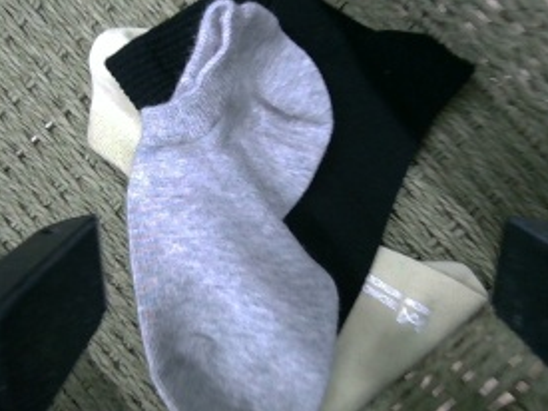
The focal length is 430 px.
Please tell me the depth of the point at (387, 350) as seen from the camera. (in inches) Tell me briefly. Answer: 6.5 in or so.
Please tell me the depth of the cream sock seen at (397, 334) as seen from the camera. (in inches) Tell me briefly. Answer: That's 6.5 in.
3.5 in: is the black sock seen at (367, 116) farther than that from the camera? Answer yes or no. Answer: yes
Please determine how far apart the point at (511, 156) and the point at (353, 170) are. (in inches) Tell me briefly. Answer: I'd say 2.8 in.
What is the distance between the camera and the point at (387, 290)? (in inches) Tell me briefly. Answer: Its depth is about 6.6 in.
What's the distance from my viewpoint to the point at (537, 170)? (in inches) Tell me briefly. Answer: The depth is 7.3 in.
